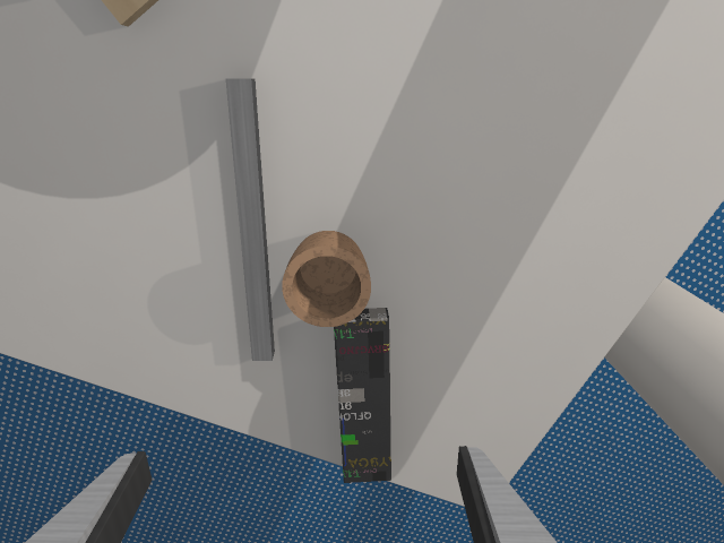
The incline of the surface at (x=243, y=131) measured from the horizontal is 0 degrees.
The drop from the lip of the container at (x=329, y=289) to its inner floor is 1.9 cm.
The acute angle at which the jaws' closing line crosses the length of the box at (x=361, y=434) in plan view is 89 degrees.
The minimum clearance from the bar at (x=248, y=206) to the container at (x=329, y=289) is 0.9 cm.
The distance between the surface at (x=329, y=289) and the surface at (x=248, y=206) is 4.5 cm.
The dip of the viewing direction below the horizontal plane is 68 degrees.
